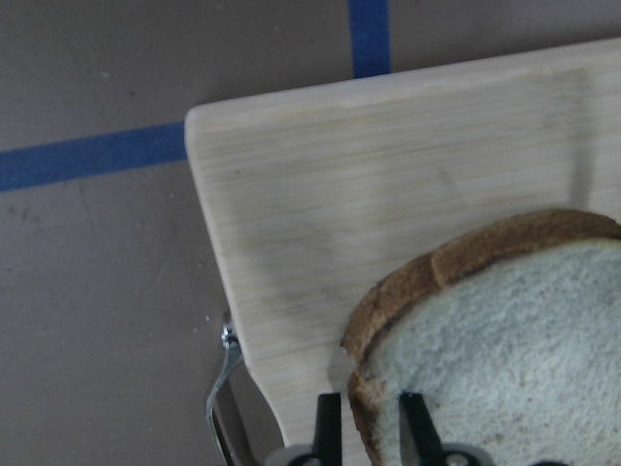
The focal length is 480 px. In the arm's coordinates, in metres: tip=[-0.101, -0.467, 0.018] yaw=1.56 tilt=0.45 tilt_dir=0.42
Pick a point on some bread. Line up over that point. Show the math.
Bread: pixel (519, 342)
Spot straight below the gripper: (371, 427)
Gap right in the picture ≈ 0.045 m
Gap up in the picture ≈ 0.032 m
Picture right, in the arm's axes = (cos(yaw), sin(yaw)) = (cos(1.56), sin(1.56)) = (0.011, 1.000)
Picture up, in the arm's axes = (-sin(yaw), cos(yaw)) = (-1.000, 0.011)
Move = gap right * picture right + gap up * picture up = 0.045 * (0.011, 1.000) + 0.032 * (-1.000, 0.011) = (-0.032, 0.045) m
New position = tip + move = (-0.101, -0.467) + (-0.032, 0.045) = (-0.133, -0.422) m
Length of the move = sqrt((-0.032)^2 + 0.045^2) = 0.055 m
Lined up before the move (within 0.02 m)? 0.055 >= 0.02, so no
